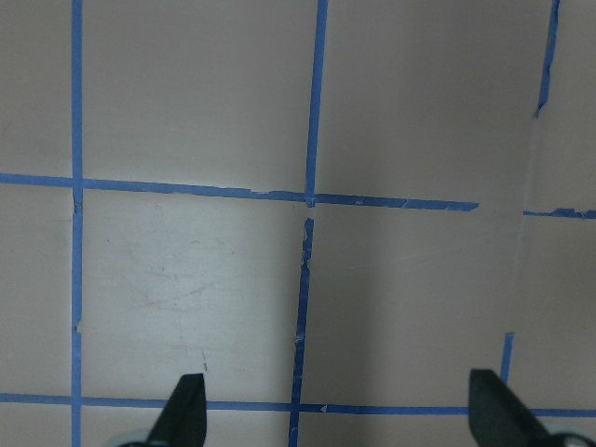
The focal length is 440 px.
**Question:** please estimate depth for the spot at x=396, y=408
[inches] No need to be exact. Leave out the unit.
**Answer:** 20

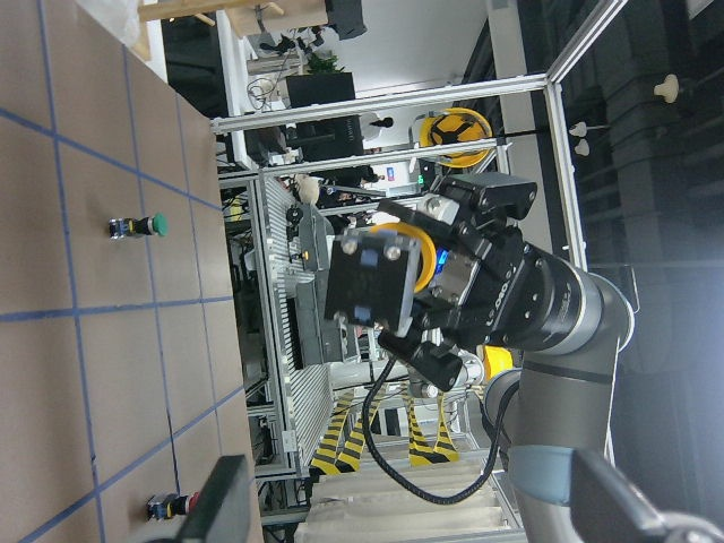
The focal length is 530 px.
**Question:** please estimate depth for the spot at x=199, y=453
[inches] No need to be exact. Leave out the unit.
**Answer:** 39

